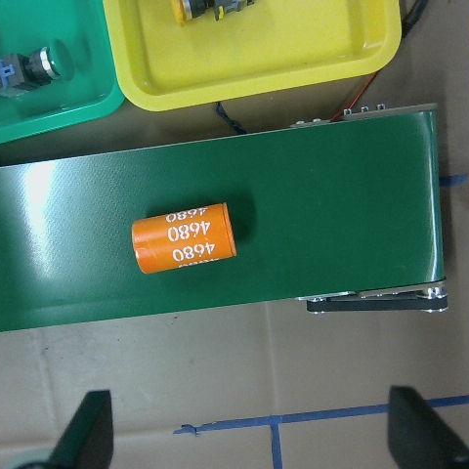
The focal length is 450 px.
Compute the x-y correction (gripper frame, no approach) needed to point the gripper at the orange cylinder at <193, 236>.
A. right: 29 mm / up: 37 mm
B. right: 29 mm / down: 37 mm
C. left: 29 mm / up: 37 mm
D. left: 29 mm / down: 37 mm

C

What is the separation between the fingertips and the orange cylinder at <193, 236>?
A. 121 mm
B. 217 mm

B

